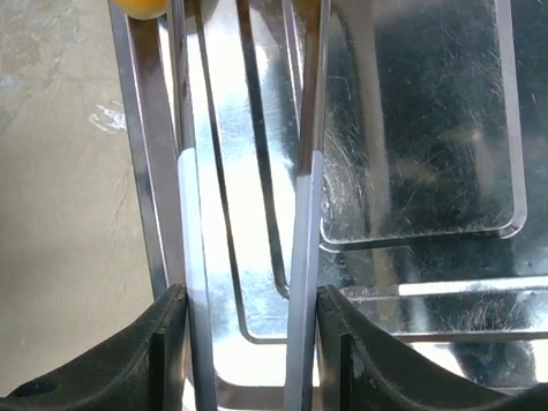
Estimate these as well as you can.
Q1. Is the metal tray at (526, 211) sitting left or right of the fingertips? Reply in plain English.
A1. Relative to my fingers, the metal tray at (526, 211) is on my right.

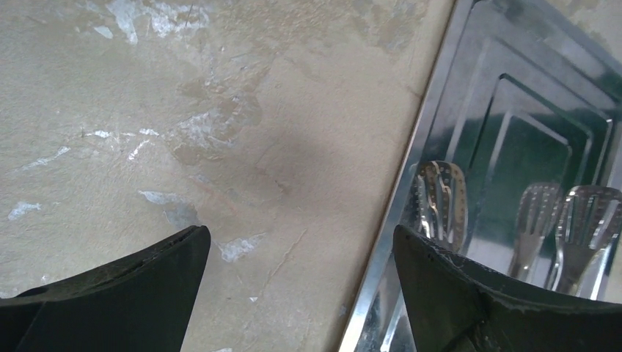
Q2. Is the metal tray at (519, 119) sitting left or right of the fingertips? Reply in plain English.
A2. Relative to my fingers, the metal tray at (519, 119) is on my right.

